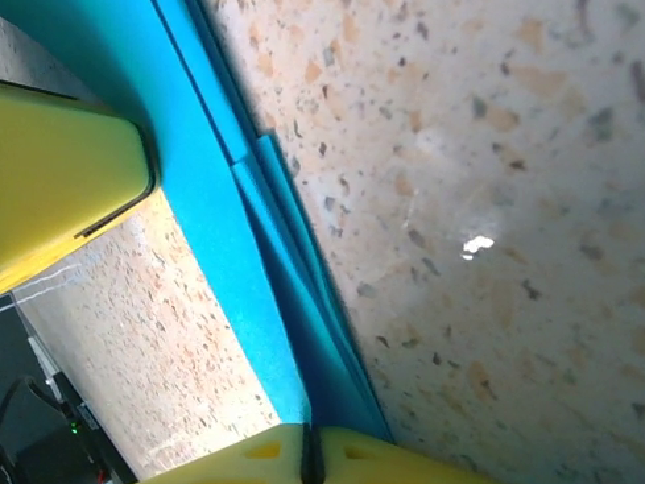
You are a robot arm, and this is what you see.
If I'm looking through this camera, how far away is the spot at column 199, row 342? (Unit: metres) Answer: 0.14
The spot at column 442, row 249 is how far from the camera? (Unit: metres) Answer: 0.06
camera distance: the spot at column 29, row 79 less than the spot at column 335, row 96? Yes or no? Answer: no
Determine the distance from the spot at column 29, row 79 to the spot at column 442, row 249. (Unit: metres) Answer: 0.17
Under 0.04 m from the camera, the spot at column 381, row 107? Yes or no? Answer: no
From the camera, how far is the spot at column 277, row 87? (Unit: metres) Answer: 0.07
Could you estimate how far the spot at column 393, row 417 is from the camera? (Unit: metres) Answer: 0.08
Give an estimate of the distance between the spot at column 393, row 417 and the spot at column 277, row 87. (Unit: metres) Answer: 0.05
